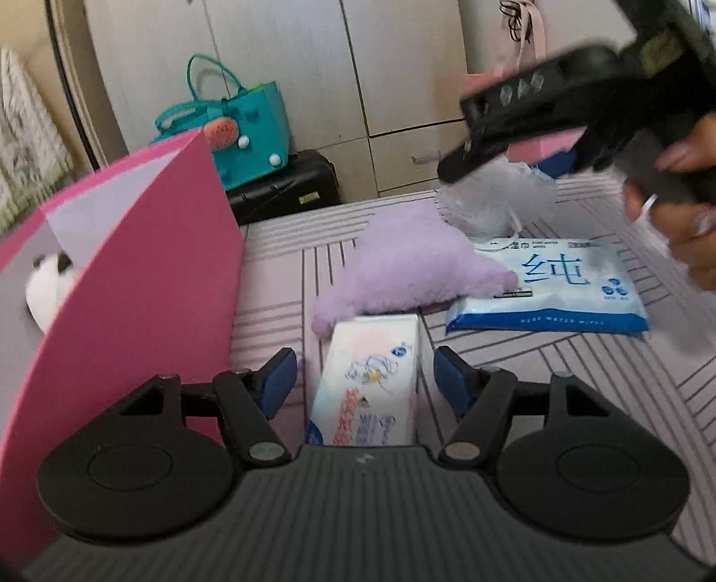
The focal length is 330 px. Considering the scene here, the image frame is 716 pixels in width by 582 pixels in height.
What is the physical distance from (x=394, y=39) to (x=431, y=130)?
0.313 m

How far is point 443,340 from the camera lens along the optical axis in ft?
0.575

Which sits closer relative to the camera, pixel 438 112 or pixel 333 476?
pixel 333 476

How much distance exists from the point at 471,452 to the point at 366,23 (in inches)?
38.41

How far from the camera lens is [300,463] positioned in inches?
2.14

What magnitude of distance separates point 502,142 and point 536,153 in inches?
20.97

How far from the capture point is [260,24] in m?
0.659

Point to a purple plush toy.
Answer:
[412, 264]

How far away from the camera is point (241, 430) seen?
0.067 meters

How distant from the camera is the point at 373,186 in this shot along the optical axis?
103.4 cm

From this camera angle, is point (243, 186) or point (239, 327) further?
point (243, 186)

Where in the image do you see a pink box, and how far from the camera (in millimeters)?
(134, 278), 103 millimeters

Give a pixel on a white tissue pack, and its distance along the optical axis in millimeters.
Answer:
(372,390), 136 millimeters

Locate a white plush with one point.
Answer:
(49, 287)

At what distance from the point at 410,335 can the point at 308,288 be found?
0.309 feet

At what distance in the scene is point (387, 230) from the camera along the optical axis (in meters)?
0.203

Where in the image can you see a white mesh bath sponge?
(497, 202)

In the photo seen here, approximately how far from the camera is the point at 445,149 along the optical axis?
1010 millimetres

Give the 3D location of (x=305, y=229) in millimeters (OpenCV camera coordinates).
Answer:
(-49, -41, 287)

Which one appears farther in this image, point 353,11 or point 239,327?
point 353,11

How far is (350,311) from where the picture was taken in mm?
174

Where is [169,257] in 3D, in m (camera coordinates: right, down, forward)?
(-0.089, -0.009, 0.136)
